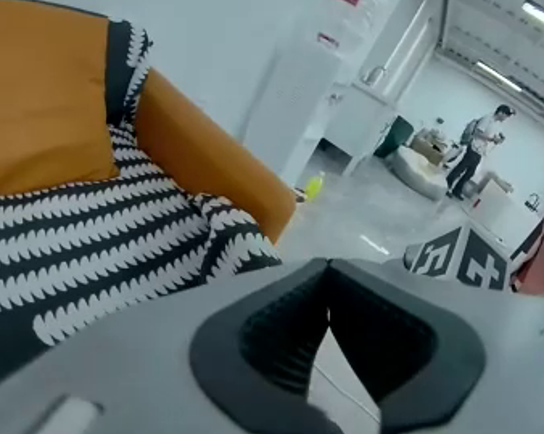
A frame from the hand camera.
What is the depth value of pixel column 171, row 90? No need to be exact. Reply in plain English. I'd say 605 mm.
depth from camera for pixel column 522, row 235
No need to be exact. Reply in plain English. It's about 2511 mm away.
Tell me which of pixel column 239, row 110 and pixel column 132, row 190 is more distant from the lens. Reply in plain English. Probably pixel column 239, row 110.
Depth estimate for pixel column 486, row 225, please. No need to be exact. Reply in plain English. Roughly 2831 mm.
